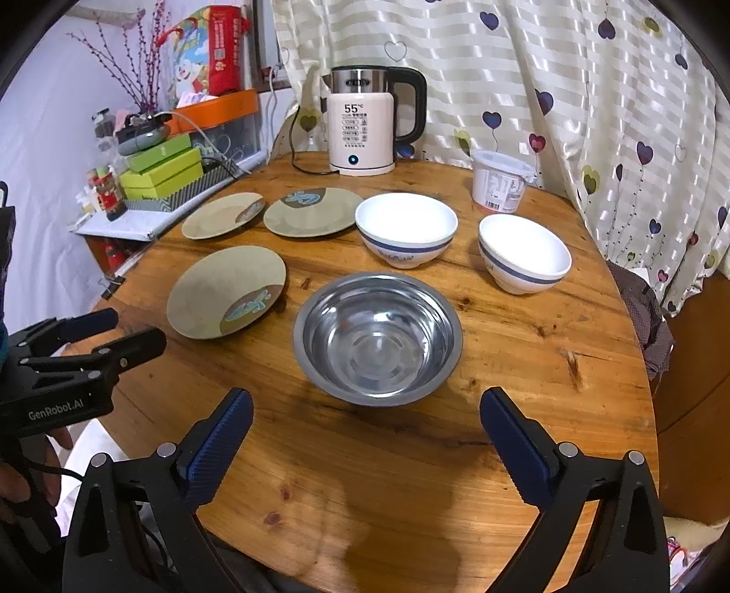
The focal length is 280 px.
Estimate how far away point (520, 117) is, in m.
0.473
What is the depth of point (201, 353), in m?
0.243
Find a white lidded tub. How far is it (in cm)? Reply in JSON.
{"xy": [500, 183], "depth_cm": 38.5}
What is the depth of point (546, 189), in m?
0.568
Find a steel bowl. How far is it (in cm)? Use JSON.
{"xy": [378, 336], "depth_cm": 25.3}
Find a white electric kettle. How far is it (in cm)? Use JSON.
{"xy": [365, 128], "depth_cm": 45.8}
